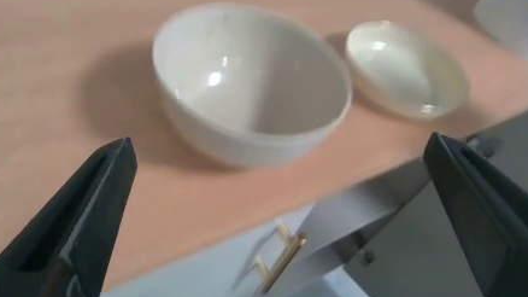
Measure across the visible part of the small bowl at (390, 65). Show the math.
True span ≈ 14.5 cm
Opposite edges: (346, 46), (464, 99)
Span in pixels = √((464 − 346)² + (99 − 46)²) = 129 px
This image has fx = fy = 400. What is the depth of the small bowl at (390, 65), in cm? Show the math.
Depth = focal length × true span ÷ span in pixels = 400 × 14.5 ÷ 129 = 45.0 cm
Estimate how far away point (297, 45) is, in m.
0.35
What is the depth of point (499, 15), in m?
0.58
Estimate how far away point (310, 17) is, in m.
0.50
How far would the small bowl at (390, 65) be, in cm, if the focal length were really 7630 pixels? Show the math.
Depth = focal length × true span ÷ span in pixels = 7630 × 14.5 ÷ 129 = 857.6 cm
